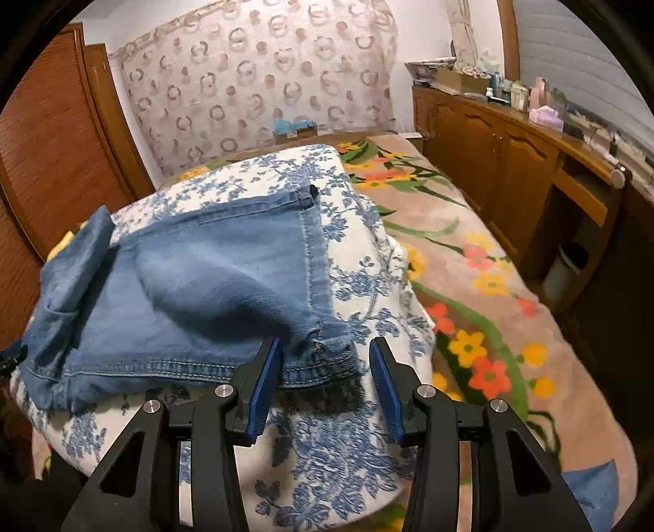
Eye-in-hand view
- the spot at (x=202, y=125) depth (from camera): 63.0 in
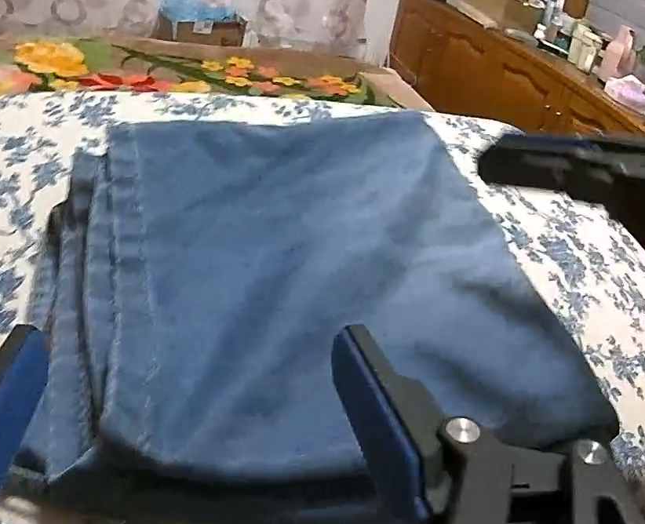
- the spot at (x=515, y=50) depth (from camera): 61.0 in
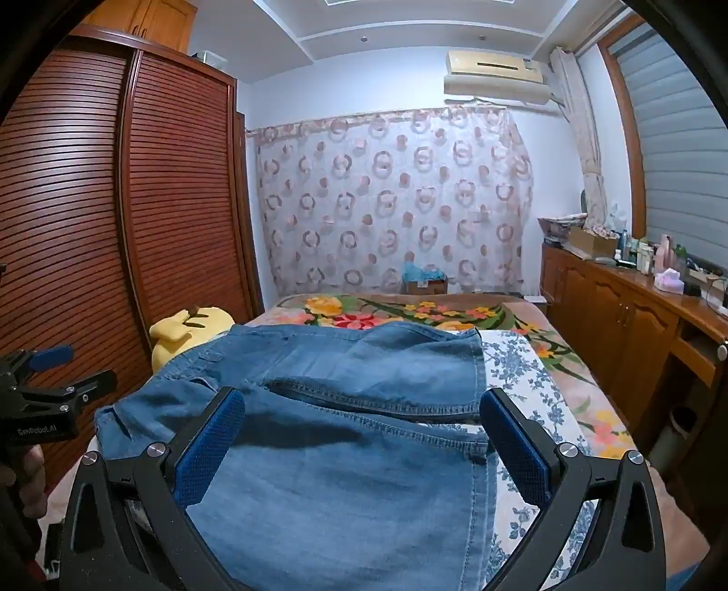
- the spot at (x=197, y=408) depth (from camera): 11.0 in
